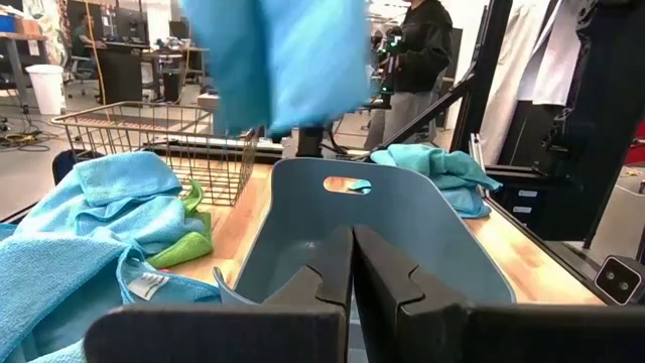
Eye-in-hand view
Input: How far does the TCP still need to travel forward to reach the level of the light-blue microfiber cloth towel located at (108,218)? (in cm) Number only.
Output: 26.7
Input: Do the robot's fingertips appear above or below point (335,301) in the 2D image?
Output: above
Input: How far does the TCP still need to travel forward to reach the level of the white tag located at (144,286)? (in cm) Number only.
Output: 13.1
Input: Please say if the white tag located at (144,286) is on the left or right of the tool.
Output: left
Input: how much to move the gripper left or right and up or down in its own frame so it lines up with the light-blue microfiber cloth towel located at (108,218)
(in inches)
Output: left: 11.1, then down: 4.8
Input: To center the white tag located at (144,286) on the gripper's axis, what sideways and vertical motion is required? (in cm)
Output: left: 16.3, then down: 12.0
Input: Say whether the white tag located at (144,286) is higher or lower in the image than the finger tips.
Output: lower
